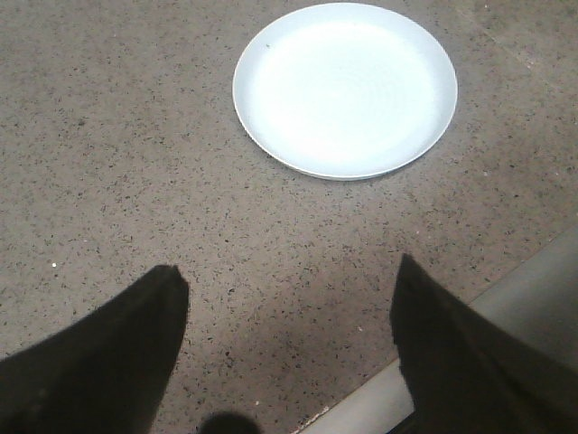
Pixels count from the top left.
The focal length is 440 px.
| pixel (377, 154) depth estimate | 351 mm. |
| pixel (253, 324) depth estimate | 299 mm. |
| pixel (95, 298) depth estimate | 311 mm. |
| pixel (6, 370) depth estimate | 68 mm. |
